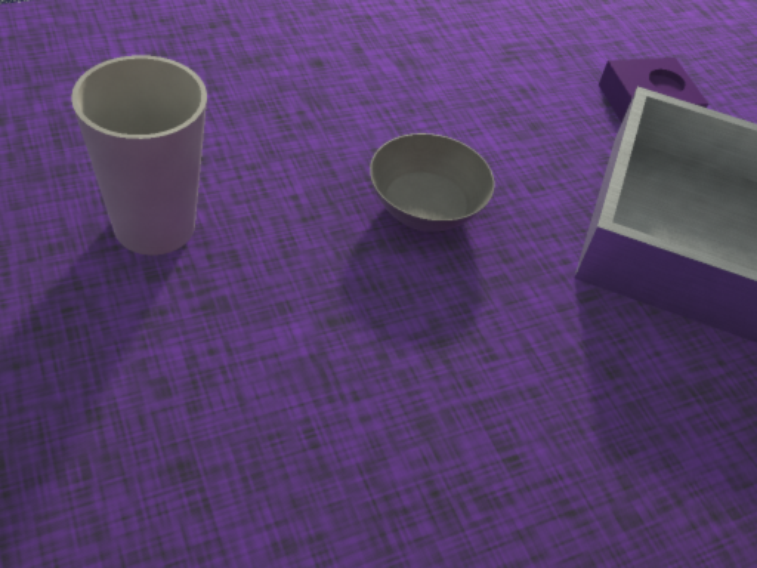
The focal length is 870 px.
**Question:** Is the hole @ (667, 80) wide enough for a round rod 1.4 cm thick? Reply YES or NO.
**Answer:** YES.

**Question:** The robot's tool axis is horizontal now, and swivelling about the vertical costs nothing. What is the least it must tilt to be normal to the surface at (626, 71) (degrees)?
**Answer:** 89°.

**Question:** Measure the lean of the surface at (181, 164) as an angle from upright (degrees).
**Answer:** 6°.

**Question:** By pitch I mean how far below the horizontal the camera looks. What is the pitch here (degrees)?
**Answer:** 50°.

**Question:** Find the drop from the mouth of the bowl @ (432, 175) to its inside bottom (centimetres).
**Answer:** 2.4 cm.

